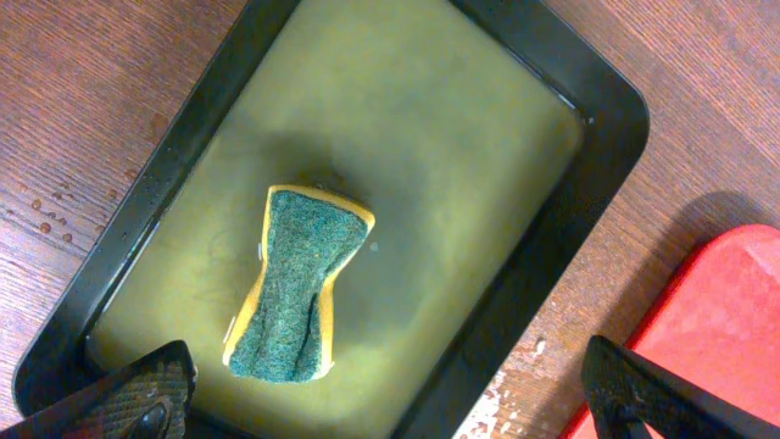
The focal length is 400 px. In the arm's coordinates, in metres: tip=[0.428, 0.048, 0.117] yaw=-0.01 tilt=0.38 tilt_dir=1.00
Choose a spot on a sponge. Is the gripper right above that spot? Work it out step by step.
Sponge: at (318, 226)
Spot straight below the gripper: (346, 263)
Error right in the picture ≈ -0.013 m
Error up in the picture ≈ 0.019 m
Picture right, in the arm's axes = (cos(yaw), sin(yaw)) = (cos(-0.01), sin(-0.01)) = (1.000, -0.010)
Picture up, in the arm's axes = (-sin(yaw), cos(yaw)) = (0.010, 1.000)
Move = error right × picture right + error up × picture up = -0.013 × (1.000, -0.010) + 0.019 × (0.010, 1.000) = (-0.013, 0.019) m
Target = tip + move = (0.428, 0.048) + (-0.013, 0.019) = (0.415, 0.067) m
Distance to move = √((-0.013)² + 0.019²) = 0.023 m
Lined up (within 0.02 m)? 0.023 ≥ 0.02, so no
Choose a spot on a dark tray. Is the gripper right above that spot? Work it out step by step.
Dark tray: at (521, 23)
Spot straight below the gripper: (346, 263)
Error right in the picture ≈ 0.089 m
Error up in the picture ≈ 0.119 m
Picture right, in the arm's axes = (cos(yaw), sin(yaw)) = (cos(-0.01), sin(-0.01)) = (1.000, -0.010)
Picture up, in the arm's axes = (-sin(yaw), cos(yaw)) = (0.010, 1.000)
Move = error right × picture right + error up × picture up = 0.089 × (1.000, -0.010) + 0.119 × (0.010, 1.000) = (0.090, 0.118) m
Target = tip + move = (0.428, 0.048) + (0.090, 0.118) = (0.518, 0.166) m
Distance to move = √(0.090² + 0.118²) = 0.148 m
Lined up (within 0.02 m)? 0.148 ≥ 0.02, so no
